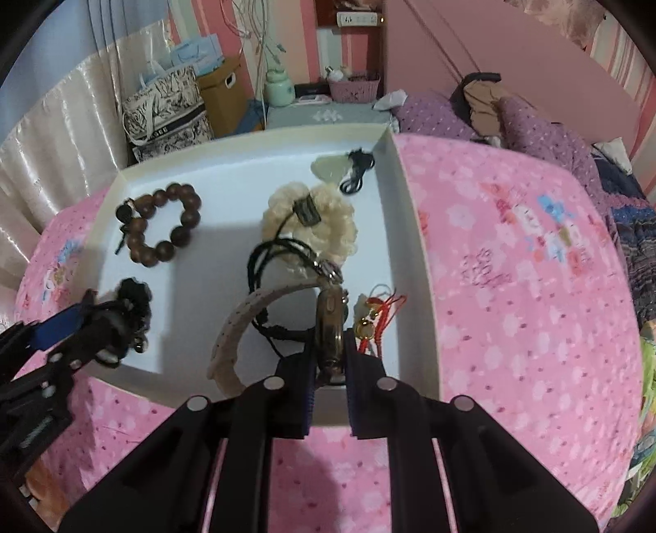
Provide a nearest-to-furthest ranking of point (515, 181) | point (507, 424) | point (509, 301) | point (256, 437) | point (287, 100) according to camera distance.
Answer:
1. point (256, 437)
2. point (507, 424)
3. point (509, 301)
4. point (515, 181)
5. point (287, 100)

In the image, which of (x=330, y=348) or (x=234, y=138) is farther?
(x=234, y=138)

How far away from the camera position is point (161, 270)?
0.197 meters

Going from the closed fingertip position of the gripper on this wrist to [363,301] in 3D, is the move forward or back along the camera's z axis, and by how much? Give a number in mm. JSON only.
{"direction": "forward", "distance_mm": 46}

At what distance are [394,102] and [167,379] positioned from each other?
0.943 meters

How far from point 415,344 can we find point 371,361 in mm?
70

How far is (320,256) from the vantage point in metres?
0.165

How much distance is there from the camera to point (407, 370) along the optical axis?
0.492 ft

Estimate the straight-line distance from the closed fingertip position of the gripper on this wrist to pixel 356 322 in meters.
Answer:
0.043

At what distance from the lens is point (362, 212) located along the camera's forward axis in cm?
20.7

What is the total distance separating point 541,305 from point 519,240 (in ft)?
0.198

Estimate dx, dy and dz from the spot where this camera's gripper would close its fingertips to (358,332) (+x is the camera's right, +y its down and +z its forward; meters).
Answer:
(0.019, 0.006, 0.035)

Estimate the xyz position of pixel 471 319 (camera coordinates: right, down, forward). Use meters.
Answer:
(0.103, 0.036, 0.158)

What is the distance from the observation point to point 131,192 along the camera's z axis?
0.248m

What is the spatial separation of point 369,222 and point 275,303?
0.323ft

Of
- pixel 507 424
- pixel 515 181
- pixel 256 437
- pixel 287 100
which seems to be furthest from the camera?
pixel 287 100

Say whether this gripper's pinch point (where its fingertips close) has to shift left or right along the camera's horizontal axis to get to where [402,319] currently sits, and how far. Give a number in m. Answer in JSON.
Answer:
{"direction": "right", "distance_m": 0.049}

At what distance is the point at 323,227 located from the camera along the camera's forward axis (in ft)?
0.579

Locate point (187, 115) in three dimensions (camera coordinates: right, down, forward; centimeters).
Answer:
(-40.2, -44.1, 54.0)

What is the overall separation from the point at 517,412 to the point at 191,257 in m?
0.296

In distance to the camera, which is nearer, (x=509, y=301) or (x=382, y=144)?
(x=509, y=301)

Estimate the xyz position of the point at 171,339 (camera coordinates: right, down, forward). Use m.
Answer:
(-0.127, 0.057, 0.170)

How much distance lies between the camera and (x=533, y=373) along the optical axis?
13.3cm

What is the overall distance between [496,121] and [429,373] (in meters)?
0.906

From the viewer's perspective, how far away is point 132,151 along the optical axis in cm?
57.0

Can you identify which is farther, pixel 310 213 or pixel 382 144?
pixel 382 144

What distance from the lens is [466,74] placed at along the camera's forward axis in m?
0.635
